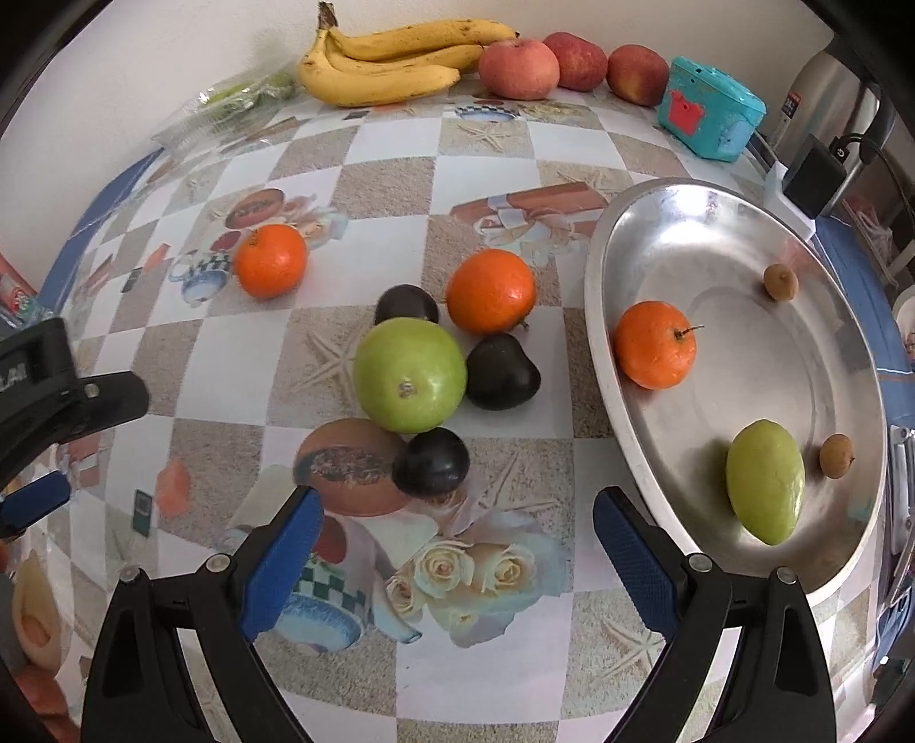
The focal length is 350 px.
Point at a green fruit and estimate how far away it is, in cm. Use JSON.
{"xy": [408, 367], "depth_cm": 9.7}
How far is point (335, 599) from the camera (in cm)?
11.5
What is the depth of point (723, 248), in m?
0.160
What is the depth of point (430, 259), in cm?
16.6
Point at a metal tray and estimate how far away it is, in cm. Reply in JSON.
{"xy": [684, 243], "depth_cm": 16.0}
